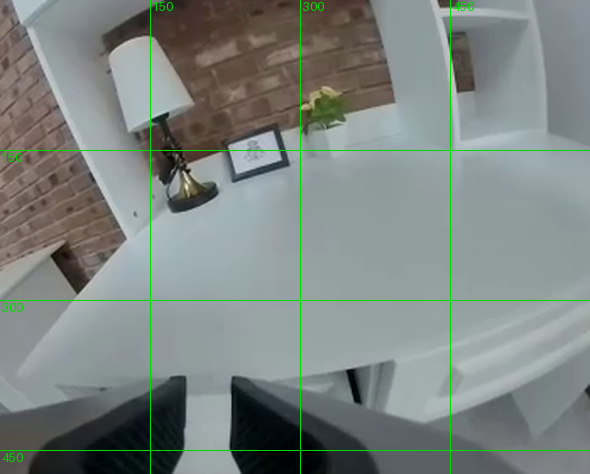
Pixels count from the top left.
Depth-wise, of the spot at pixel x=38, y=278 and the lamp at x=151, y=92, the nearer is the lamp at x=151, y=92.
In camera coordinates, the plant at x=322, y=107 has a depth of 578mm.
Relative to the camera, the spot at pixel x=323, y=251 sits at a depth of 306mm.
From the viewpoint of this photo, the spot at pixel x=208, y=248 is 368mm away.
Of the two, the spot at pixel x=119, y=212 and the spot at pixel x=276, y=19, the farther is the spot at pixel x=276, y=19.
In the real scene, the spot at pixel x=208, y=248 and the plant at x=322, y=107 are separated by 424mm, point to point.
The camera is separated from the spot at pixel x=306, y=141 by 666mm.
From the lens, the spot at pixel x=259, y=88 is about 671mm away.
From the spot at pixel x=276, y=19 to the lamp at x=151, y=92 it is 421mm.
